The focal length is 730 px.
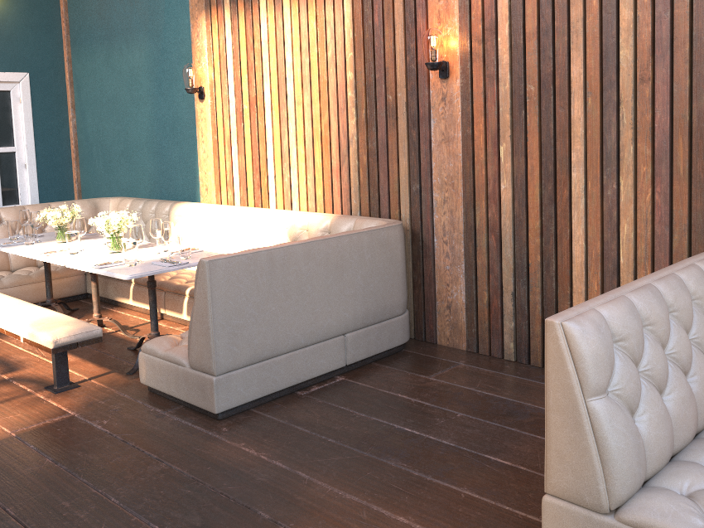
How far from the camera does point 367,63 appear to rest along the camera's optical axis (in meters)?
5.08

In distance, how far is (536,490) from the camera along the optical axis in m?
3.07

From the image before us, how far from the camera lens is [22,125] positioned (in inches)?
321

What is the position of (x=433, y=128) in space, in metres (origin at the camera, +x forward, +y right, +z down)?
(4.78, 0.54, -0.90)

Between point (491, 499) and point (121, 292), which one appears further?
point (121, 292)

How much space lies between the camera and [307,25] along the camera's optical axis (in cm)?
545

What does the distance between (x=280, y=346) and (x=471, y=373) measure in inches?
46.4

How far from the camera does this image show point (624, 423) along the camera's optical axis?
2.38m

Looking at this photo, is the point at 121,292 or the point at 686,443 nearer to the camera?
the point at 686,443

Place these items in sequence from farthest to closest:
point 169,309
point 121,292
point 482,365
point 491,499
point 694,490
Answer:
point 121,292 > point 169,309 > point 482,365 > point 491,499 > point 694,490

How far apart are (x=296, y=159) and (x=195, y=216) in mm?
1276

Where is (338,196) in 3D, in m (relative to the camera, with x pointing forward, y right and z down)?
(5.51, -0.10, -0.51)

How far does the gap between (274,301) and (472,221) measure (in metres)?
1.41

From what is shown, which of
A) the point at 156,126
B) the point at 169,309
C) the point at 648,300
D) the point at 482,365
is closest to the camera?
the point at 648,300

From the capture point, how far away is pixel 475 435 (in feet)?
11.8

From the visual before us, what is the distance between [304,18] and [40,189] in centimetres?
438

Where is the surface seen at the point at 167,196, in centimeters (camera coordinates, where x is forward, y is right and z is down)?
(731, -183, -68)

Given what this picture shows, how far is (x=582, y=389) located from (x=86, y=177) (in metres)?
7.31

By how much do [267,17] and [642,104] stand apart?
3198 millimetres

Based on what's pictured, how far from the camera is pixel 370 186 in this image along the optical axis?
525 centimetres

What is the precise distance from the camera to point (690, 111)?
11.9 feet

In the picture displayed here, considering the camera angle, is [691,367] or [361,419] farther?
[361,419]

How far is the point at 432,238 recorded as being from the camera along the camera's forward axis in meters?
4.95
